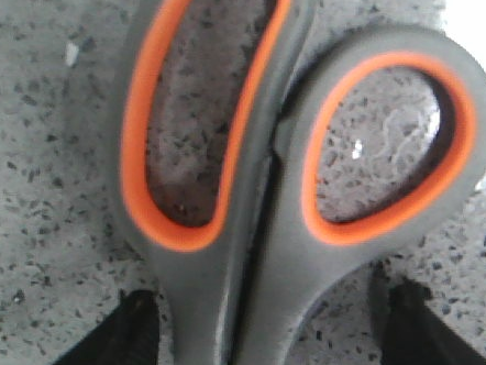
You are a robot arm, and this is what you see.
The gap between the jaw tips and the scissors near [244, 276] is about 0.6 in.
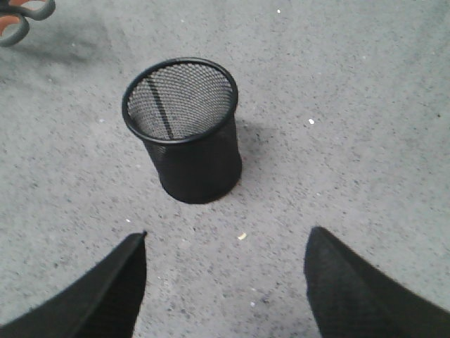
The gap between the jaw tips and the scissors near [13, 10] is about 16.0 in.
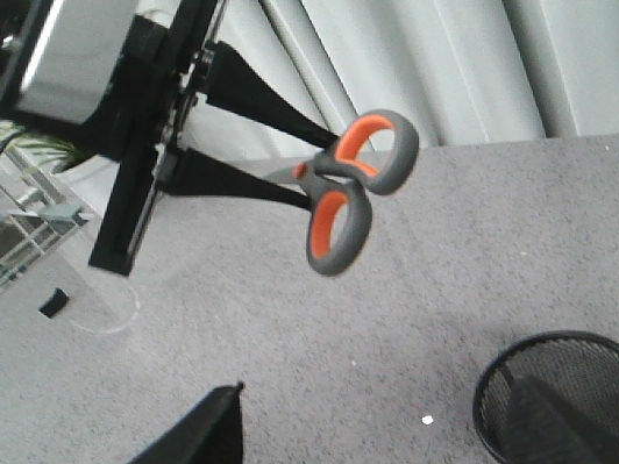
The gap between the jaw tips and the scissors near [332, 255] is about 5.3 in.
